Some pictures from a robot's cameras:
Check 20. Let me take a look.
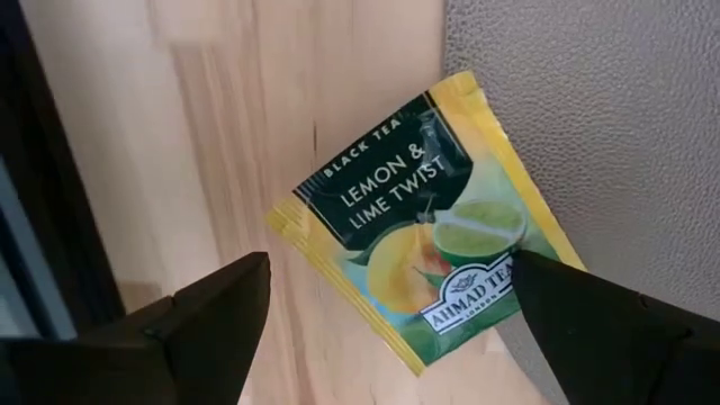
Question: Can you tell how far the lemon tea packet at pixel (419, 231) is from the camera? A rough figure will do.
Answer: About 10 cm

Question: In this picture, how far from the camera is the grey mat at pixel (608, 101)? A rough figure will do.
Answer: About 9 cm

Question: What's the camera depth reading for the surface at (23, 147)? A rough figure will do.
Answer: About 10 cm

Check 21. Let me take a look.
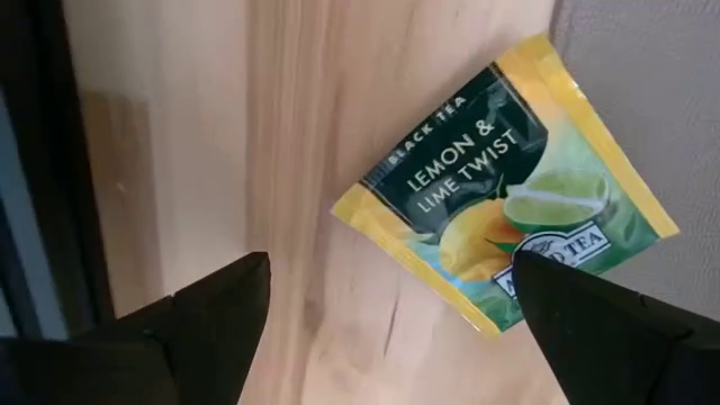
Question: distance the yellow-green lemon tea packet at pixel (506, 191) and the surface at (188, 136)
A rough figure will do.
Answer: About 8 cm

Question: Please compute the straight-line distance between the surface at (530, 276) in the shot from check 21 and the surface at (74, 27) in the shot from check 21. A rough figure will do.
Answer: About 12 cm

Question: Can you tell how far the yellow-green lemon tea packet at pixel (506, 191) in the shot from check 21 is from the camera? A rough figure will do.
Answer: About 9 cm

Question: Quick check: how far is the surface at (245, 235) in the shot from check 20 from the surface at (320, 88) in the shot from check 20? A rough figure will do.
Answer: About 5 cm

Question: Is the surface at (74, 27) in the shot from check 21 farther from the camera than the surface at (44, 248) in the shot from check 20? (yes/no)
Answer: No

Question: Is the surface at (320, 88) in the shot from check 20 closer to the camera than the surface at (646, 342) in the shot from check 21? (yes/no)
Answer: No

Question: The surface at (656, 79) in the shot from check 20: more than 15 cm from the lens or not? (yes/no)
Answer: No

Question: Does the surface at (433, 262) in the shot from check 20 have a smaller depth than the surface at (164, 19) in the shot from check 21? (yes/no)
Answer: No

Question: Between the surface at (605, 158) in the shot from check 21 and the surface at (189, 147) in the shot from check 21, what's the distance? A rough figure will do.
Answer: About 10 cm

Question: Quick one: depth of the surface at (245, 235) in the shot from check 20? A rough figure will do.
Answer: About 11 cm

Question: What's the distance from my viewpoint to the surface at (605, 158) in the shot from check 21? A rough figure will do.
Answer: About 9 cm

